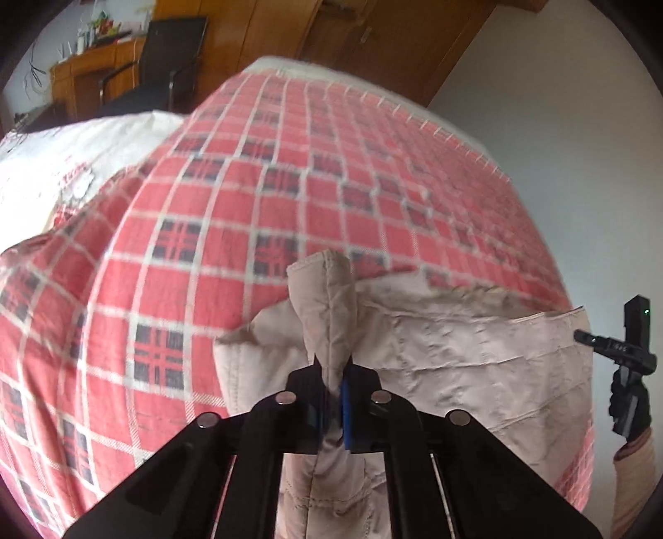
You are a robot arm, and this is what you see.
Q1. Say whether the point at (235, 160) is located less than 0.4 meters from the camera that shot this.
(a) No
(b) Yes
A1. (b)

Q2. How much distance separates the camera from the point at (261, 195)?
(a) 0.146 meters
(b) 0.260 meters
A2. (b)

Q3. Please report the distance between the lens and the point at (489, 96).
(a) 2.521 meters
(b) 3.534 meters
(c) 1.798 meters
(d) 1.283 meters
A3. (d)

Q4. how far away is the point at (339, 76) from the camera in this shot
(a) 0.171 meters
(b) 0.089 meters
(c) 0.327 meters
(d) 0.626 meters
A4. (d)

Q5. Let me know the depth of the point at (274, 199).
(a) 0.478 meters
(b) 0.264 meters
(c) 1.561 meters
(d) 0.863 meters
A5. (b)

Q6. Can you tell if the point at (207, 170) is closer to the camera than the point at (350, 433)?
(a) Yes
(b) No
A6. (b)

